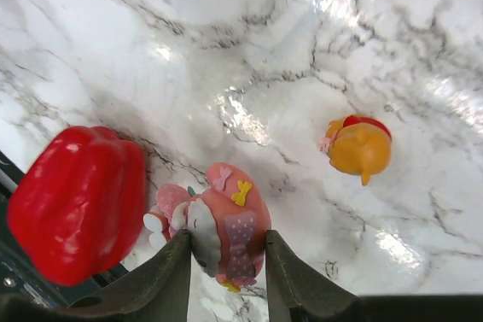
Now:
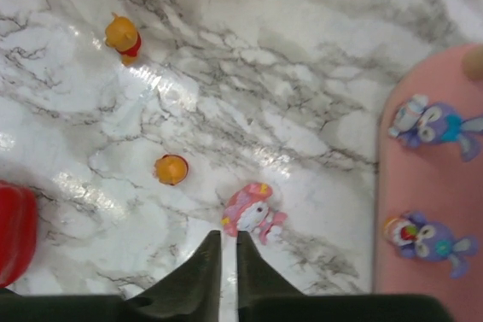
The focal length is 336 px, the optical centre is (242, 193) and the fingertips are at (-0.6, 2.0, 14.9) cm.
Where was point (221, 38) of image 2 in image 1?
out of view
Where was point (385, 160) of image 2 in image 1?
out of view
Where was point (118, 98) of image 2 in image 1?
[278, 0]
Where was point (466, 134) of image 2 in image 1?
out of view
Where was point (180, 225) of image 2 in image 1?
[349, 234]
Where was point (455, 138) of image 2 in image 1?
out of view
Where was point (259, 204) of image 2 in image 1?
out of view
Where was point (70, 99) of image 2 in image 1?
[201, 1]
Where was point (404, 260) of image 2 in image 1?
out of view
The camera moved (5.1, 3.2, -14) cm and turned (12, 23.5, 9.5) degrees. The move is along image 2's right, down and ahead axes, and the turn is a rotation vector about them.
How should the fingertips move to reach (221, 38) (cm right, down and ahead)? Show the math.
Same point in image 1: out of view, so can't triangulate
Depth ≈ 32.2 cm
Right of the camera ≈ -2.1 cm
Down from the camera ≈ -15.0 cm
Offset = (right, down, depth) - fingertips = (-2.1, -15.0, 32.2) - (-0.6, 2.0, 14.9) = (-1.5, -17.0, 17.3) cm
Is that point where the fingertips would close? no
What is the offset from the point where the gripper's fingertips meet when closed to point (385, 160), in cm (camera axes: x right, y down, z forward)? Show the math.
Same point in image 1: out of view, so can't triangulate
Depth ≈ 33.2 cm
Right of the camera ≈ 14.2 cm
Down from the camera ≈ -3.4 cm
Offset = (right, down, depth) - fingertips = (14.2, -3.4, 33.2) - (-0.6, 2.0, 14.9) = (14.8, -5.4, 18.3) cm
Is that point where the fingertips would close? no
